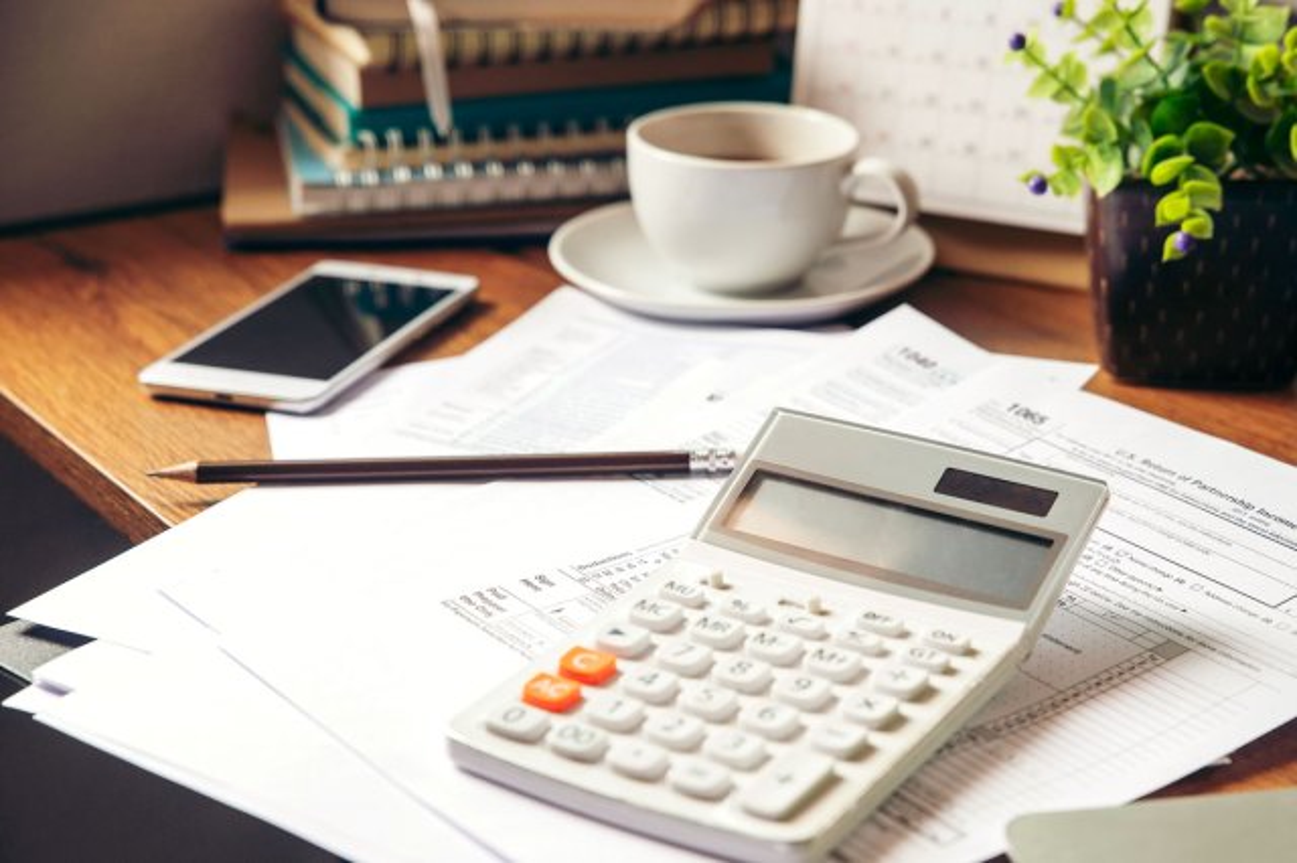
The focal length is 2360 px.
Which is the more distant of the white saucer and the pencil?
white saucer
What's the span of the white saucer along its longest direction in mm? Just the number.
141
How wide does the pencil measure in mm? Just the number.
6
